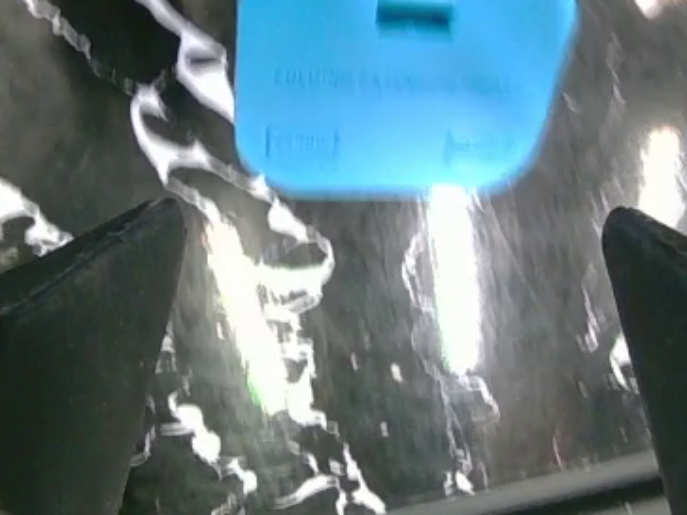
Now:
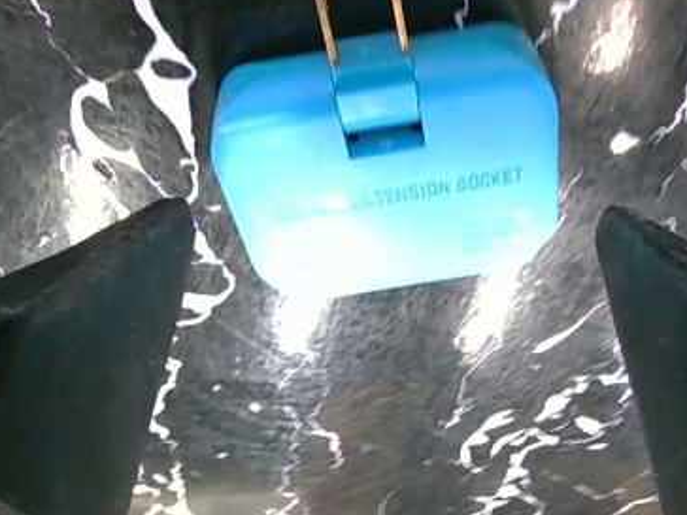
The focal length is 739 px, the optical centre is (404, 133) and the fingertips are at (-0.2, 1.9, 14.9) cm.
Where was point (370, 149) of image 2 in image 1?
[397, 33]
